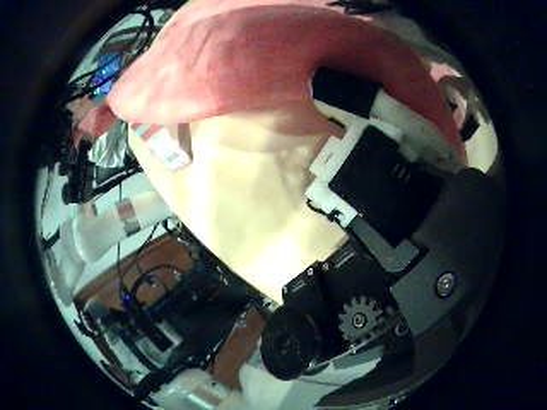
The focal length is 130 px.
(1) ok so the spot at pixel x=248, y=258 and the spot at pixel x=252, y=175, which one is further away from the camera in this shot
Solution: the spot at pixel x=248, y=258
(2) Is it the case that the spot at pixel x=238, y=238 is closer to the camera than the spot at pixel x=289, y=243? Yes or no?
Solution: no
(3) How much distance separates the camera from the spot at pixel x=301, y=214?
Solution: about 0.112 metres
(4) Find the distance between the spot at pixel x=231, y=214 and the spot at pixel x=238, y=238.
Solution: about 0.036 metres
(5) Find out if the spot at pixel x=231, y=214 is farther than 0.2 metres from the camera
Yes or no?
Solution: no
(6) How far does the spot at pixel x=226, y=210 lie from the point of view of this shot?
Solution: about 0.156 metres
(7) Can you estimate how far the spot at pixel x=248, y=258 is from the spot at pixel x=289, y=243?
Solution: about 0.076 metres
